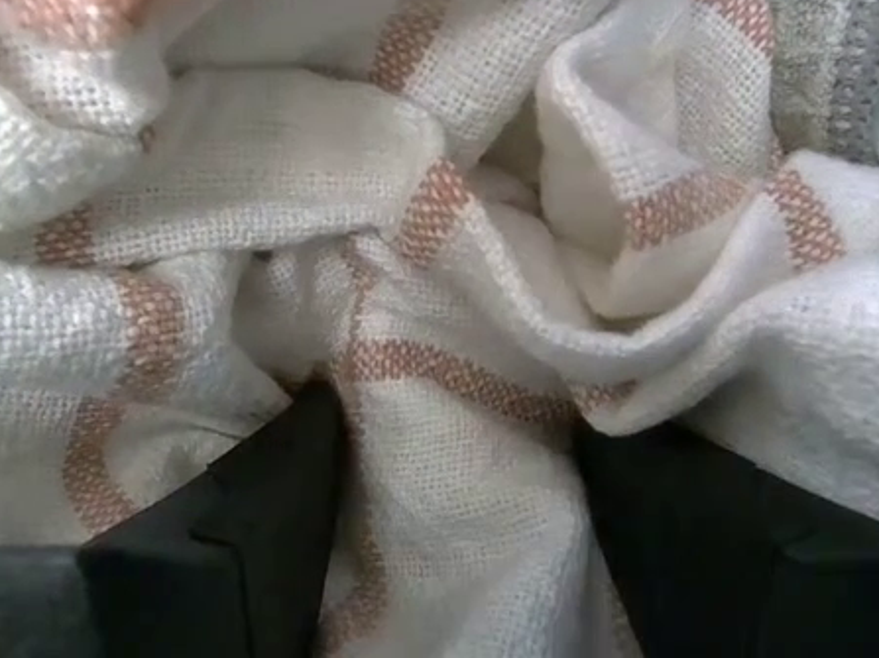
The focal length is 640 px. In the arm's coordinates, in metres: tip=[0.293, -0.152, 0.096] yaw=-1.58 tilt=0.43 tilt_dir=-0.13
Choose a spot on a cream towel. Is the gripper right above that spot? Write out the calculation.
Cream towel: at (411, 246)
Where the gripper would land: (455, 421)
Gap right in the image ≈ -0.010 m
Gap up in the image ≈ 0.026 m
Image right, in the arm's axes = (cos(yaw), sin(yaw)) = (cos(-1.58), sin(-1.58)) = (-0.009, -1.000)
Image up, in the arm's axes = (-sin(yaw), cos(yaw)) = (1.000, -0.009)
Move = gap right × image right + gap up × image up = -0.010 × (-0.009, -1.000) + 0.026 × (1.000, -0.009) = (0.026, 0.010) m
Target = tip + move = (0.293, -0.152) + (0.026, 0.010) = (0.319, -0.142) m
Distance to move = √(0.026² + 0.010²) = 0.028 m
Lined up (within 0.02 m)? 0.028 ≥ 0.02, so no
